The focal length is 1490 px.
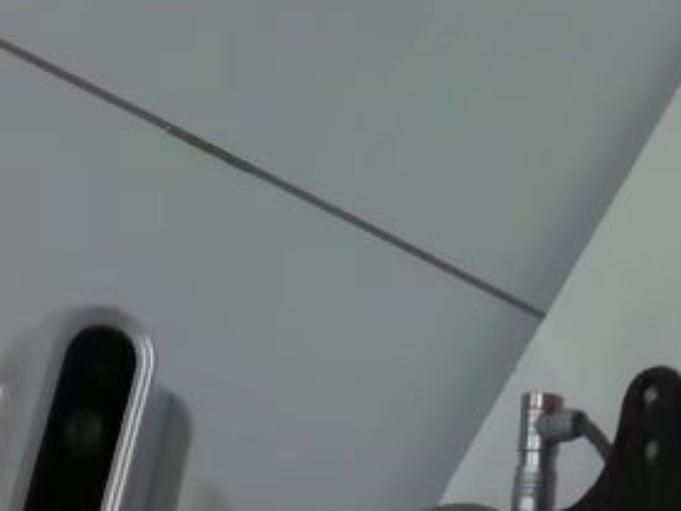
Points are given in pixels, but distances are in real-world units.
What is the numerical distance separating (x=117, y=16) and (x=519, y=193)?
223 mm

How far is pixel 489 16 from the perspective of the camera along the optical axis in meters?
0.734

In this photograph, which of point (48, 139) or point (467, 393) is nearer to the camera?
point (48, 139)

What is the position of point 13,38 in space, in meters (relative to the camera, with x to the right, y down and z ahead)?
(-0.148, -0.099, 0.686)

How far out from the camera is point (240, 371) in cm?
76.0

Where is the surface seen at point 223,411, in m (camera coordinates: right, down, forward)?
(-0.058, 0.077, 0.764)

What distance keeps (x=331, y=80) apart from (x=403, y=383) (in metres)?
0.166

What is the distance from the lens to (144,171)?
719mm

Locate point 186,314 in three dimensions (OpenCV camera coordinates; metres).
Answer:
(-0.075, 0.029, 0.745)

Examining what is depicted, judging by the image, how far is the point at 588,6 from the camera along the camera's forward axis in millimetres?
744

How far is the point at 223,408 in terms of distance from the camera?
2.506 ft

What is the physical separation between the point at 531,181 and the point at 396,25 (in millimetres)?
112

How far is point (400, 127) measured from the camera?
0.742 meters

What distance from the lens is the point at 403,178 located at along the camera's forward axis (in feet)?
2.462

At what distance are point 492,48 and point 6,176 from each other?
241 mm

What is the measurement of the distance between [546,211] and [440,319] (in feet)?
0.259

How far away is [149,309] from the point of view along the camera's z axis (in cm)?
74.0

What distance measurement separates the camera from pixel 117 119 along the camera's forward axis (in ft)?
2.323

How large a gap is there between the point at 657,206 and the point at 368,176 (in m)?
0.144

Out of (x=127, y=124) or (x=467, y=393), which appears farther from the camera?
(x=467, y=393)
